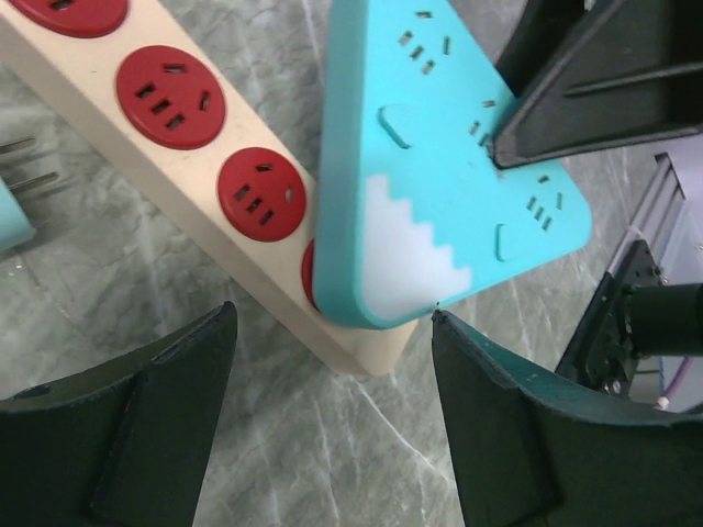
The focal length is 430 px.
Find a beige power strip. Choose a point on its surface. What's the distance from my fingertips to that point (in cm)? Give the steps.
Where the fingertips would meet: pixel (332, 317), depth: about 14.9 cm
Beige power strip: pixel (69, 70), depth: about 12.9 cm
Ahead = object depth - fingertip depth = 12.9 - 14.9 = -2.0 cm
Right of the fingertips: about -7.9 cm
Down from the fingertips: about -7.7 cm
Straight-line distance = sqrt(ahead^2 + right^2 + down^2) = sqrt((-2.0)^2 + (-7.9)^2 + (-7.7)^2) = 11.2 cm
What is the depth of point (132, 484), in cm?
8.1
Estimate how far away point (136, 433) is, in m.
0.08
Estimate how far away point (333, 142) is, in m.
0.15
